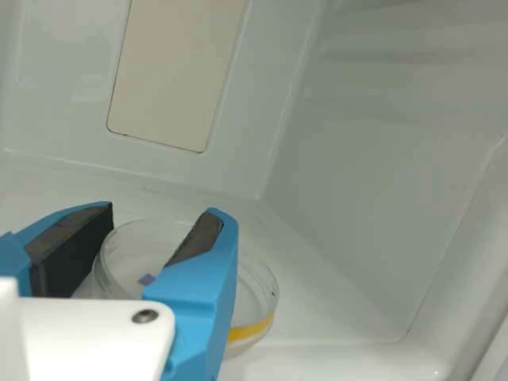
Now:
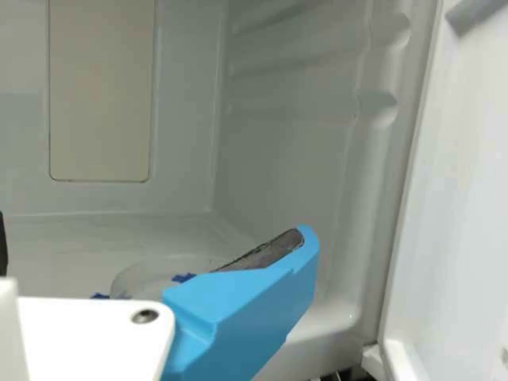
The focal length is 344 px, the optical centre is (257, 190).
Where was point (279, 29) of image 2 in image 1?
out of view
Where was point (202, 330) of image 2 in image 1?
moved
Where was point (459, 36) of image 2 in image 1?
out of view
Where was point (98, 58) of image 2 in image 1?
out of view
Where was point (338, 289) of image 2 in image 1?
[424, 335]
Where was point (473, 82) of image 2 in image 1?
out of view
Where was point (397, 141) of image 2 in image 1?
out of view
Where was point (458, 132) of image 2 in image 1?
out of view
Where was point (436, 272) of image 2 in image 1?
out of view
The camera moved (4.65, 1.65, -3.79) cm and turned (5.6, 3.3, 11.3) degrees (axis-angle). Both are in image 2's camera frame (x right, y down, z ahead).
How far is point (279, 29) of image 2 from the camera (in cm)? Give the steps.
Same point in image 1: out of view, so can't triangulate
Depth ≈ 31.3 cm
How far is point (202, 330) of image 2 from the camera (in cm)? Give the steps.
Same point in image 1: it moved, so can't triangulate
Depth ≈ 7.1 cm
